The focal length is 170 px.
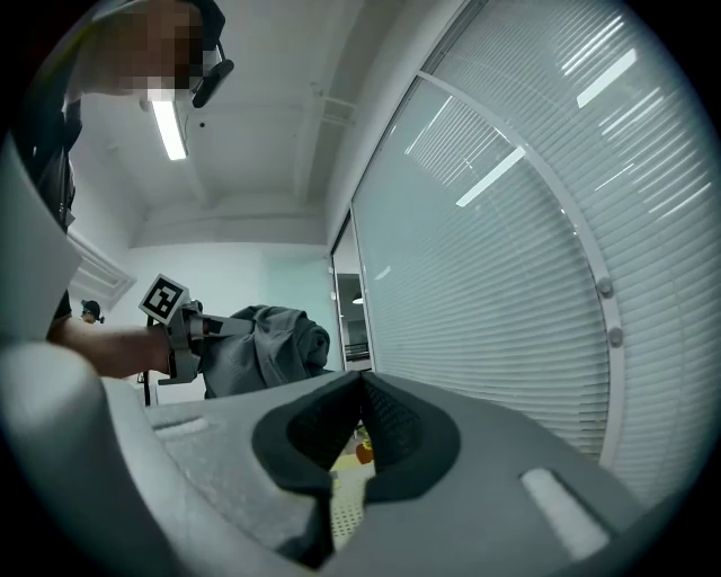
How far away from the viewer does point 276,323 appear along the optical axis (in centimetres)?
24.3

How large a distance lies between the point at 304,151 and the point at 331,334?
2352 mm

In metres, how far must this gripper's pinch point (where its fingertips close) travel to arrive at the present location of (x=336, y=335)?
2.010

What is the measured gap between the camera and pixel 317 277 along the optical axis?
2168 millimetres

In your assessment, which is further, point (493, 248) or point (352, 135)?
point (352, 135)

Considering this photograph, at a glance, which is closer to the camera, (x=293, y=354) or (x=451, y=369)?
(x=293, y=354)

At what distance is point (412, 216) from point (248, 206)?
2666 mm

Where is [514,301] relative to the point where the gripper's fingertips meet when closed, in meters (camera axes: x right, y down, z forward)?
(0.419, -0.008, 0.261)

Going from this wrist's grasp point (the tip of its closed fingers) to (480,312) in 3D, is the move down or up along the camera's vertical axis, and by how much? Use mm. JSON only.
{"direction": "down", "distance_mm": 34}

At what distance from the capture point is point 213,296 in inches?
64.68

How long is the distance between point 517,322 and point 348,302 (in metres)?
2.565

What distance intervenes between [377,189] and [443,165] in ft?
1.870

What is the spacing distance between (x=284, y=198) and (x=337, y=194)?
1167 millimetres

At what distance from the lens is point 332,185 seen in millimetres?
2167

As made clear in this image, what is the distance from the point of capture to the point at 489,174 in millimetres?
399

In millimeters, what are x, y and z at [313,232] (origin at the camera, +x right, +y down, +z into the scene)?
(-729, -796, 2482)

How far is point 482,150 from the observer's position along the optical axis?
0.401 meters

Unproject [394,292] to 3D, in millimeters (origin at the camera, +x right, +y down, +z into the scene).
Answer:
(180, 41, 905)

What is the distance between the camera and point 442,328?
1.990ft

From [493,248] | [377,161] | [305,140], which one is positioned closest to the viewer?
[493,248]

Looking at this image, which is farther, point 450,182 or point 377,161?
point 377,161

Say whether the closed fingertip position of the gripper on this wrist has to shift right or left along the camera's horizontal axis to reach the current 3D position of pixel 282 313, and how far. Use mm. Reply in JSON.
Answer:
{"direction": "left", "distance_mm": 123}

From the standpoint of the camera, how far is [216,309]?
1616mm

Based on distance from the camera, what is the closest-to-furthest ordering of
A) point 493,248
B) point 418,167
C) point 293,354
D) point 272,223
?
1. point 293,354
2. point 493,248
3. point 418,167
4. point 272,223

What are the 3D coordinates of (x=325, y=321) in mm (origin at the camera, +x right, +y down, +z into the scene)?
(-444, 448, 2013)

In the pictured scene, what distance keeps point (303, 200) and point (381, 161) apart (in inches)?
77.13

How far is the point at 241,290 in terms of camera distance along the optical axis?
1.780 m
